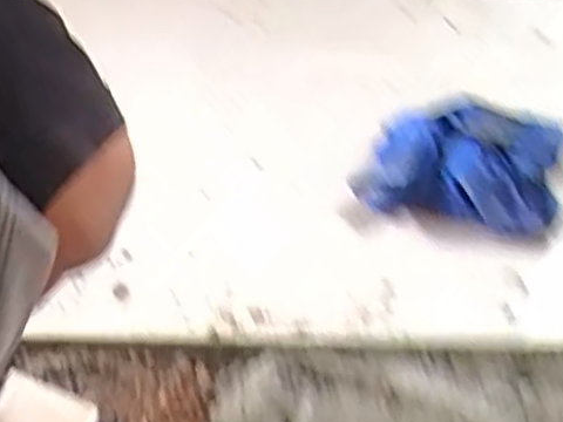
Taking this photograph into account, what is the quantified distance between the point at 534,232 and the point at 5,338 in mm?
719

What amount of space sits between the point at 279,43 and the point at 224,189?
2.407ft

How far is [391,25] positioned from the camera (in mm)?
1621

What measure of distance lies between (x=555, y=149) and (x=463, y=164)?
120mm

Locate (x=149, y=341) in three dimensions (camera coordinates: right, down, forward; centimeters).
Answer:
(-11.6, 11.5, 68.2)

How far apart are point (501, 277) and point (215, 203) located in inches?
12.60

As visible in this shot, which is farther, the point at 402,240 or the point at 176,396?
the point at 402,240

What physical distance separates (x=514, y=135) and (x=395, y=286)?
28.1cm

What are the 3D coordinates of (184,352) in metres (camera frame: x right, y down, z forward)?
(-0.084, 0.123, 0.676)

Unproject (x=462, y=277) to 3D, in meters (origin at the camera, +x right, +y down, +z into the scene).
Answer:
(0.182, 0.067, 0.788)

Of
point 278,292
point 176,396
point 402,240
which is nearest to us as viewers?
point 176,396

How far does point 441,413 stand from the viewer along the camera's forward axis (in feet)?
2.126

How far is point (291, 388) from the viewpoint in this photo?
650mm

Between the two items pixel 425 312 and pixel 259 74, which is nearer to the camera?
pixel 425 312

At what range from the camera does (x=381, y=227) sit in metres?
0.863

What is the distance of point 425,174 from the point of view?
88.8cm

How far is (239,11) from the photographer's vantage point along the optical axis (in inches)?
58.54

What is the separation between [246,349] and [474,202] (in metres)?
0.340

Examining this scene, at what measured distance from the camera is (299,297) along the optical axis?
738mm

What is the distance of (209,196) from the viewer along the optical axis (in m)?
0.890

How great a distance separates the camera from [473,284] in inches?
30.65

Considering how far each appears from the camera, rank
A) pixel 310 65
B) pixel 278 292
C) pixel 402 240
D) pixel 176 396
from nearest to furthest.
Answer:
pixel 176 396, pixel 278 292, pixel 402 240, pixel 310 65

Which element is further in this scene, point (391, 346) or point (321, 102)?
point (321, 102)
